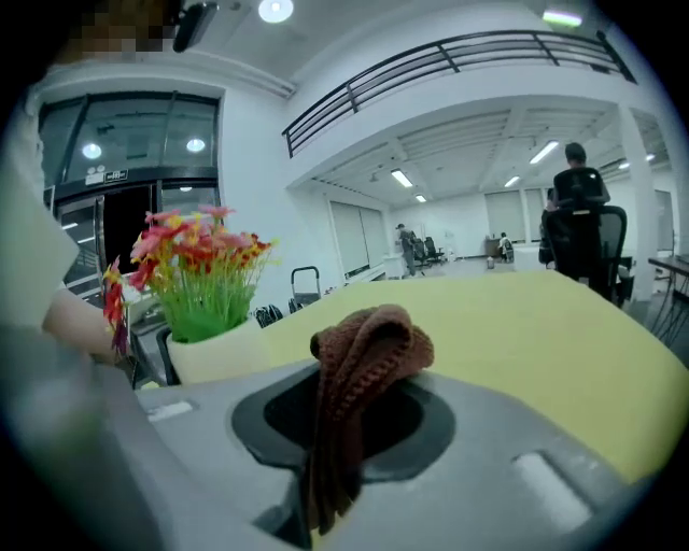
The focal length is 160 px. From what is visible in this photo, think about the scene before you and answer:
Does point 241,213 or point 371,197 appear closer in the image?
point 241,213

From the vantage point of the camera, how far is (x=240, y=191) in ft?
6.945

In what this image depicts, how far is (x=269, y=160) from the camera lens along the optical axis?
2467mm

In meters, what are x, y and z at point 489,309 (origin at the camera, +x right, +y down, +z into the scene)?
(0.378, 0.083, 0.349)

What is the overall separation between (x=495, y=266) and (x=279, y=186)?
240.19 inches

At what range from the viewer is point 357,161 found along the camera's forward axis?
2.795 meters

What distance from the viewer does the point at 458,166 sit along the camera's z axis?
121.61 inches

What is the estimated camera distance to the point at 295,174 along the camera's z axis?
259.2 centimetres

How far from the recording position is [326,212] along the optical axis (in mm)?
3744

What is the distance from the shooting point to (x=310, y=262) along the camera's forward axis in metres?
3.294

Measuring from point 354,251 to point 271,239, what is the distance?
2.752 m

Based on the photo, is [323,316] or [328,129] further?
[328,129]

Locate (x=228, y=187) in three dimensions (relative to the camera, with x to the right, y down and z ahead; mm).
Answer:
(-1790, -1373, 1960)

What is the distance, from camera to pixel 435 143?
2236 mm

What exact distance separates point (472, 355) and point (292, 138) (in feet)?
13.065

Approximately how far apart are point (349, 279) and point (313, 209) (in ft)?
6.823

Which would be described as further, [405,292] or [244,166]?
[244,166]

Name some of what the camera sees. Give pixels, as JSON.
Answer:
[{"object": "bunched brown knitted cloth", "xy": [360, 356]}]
